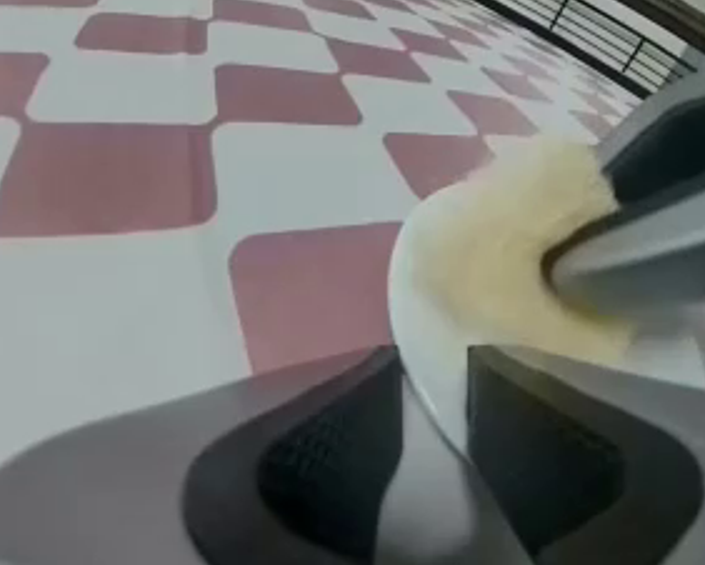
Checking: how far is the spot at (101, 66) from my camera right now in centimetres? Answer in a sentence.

The depth is 17.4 centimeters.

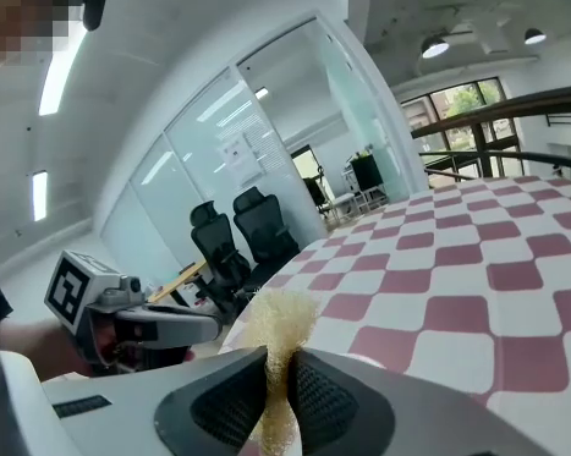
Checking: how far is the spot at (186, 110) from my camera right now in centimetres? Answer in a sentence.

The depth is 172.4 centimeters.

